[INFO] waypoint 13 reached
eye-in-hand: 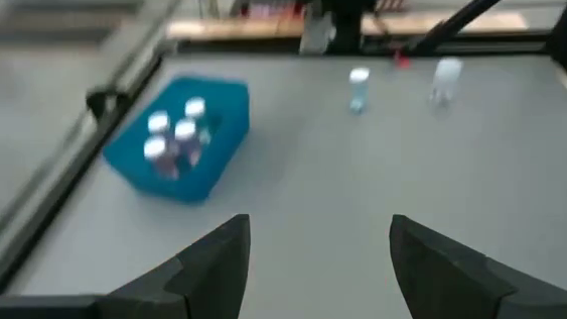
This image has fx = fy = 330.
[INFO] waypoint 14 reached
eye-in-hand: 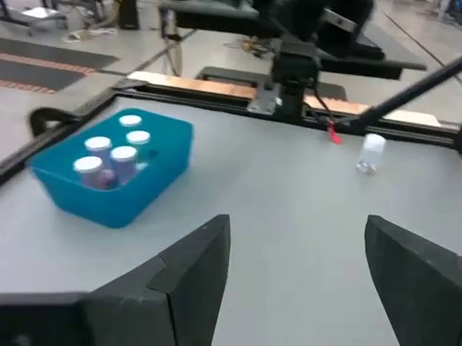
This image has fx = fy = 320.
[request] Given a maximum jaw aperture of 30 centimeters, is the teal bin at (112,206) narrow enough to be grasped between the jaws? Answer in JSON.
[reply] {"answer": true}
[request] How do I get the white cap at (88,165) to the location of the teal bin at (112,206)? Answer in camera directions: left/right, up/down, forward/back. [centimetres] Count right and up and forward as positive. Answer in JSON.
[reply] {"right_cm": 4.3, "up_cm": -4.9, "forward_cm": -2.4}
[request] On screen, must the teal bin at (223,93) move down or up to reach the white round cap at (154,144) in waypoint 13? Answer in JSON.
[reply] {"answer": "down"}
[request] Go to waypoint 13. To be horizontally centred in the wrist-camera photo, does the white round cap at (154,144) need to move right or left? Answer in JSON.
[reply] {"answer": "right"}
